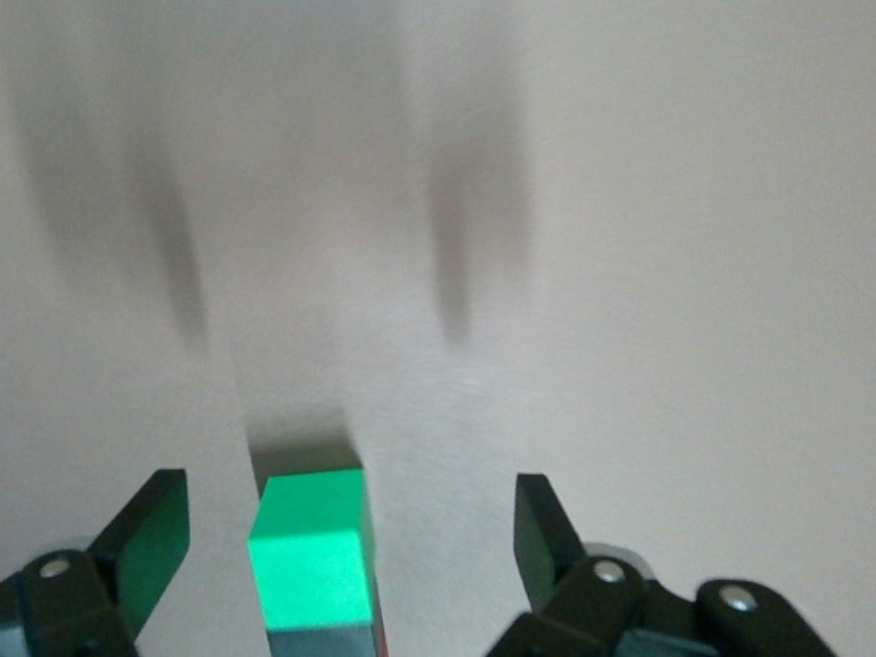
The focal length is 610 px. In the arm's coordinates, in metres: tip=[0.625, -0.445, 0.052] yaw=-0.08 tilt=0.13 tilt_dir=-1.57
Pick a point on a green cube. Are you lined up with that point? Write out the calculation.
Green cube: pixel (308, 552)
Spot straight below the gripper: (359, 428)
Offset right in the image ≈ -0.014 m
Offset up in the image ≈ -0.021 m
Image right, in the arm's axes = (cos(yaw), sin(yaw)) = (cos(-0.08), sin(-0.08)) = (0.997, -0.080)
Image up, in the arm's axes = (-sin(yaw), cos(yaw)) = (0.080, 0.997)
Move = offset right × image right + offset up × image up = -0.014 × (0.997, -0.080) + (-0.021) × (0.080, 0.997) = (-0.016, -0.020) m
New position = tip + move = (0.625, -0.445) + (-0.016, -0.020) = (0.609, -0.465) m
Length of the move = √((-0.016)² + (-0.020)²) = 0.026 m
Lined up (within 0.02 m)? 0.026 ≥ 0.02, so no
